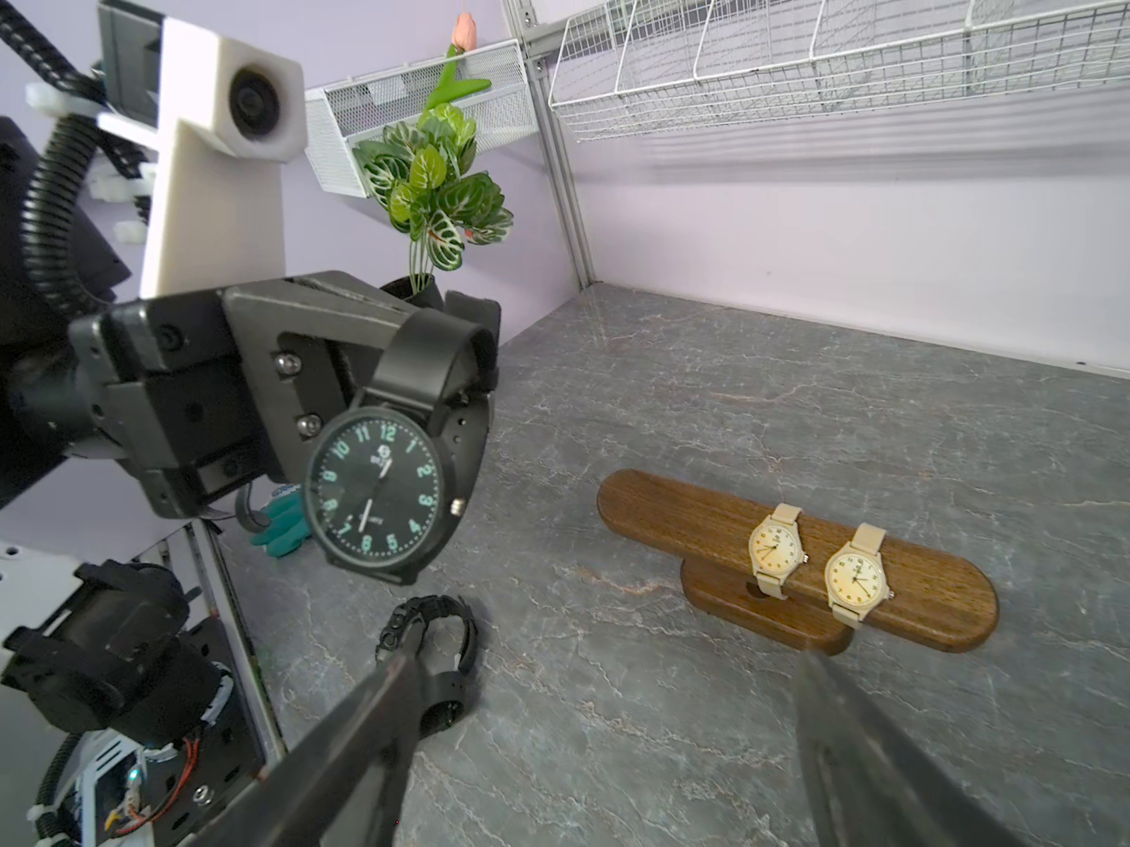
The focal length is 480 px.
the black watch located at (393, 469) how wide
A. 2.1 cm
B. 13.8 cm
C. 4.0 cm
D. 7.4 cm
C
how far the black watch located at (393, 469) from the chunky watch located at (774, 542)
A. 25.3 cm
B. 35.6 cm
A
